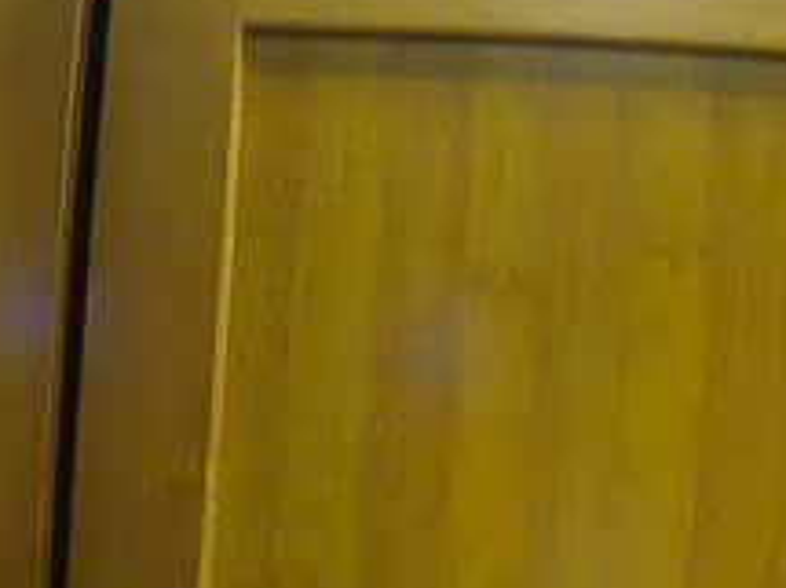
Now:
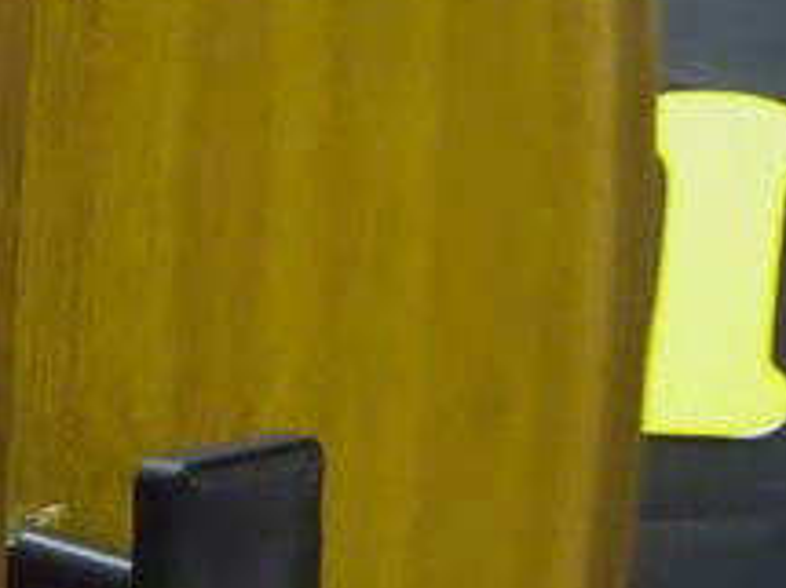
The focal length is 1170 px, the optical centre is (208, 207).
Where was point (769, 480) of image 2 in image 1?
out of view
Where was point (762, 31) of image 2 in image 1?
out of view
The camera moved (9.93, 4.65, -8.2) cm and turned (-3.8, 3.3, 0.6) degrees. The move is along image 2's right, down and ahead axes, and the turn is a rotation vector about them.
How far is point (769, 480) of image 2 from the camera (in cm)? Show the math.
Match in image 1: out of view, so can't triangulate
Depth ≈ 94.7 cm
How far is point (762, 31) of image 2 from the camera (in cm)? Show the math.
Match in image 1: out of view, so can't triangulate
Depth ≈ 95.0 cm
